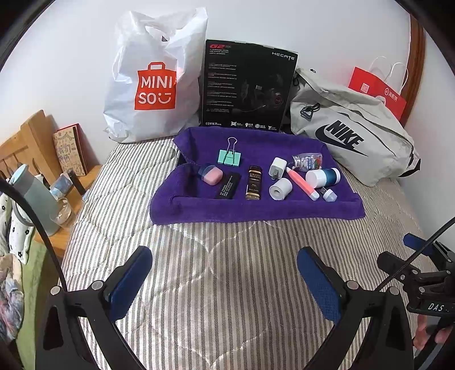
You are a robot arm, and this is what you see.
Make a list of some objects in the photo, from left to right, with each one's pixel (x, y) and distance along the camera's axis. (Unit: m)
1. purple towel: [182, 197]; 0.237 m
2. pink highlighter: [211, 174]; 0.292 m
3. teal binder clip: [228, 157]; 0.332 m
4. black small box: [230, 181]; 0.293 m
5. black headphone box: [246, 85]; 0.344 m
6. white power adapter: [277, 168]; 0.308 m
7. white tape roll: [278, 191]; 0.276 m
8. pink highlighter: [300, 181]; 0.310 m
9. clear plastic bottle: [306, 162]; 0.325 m

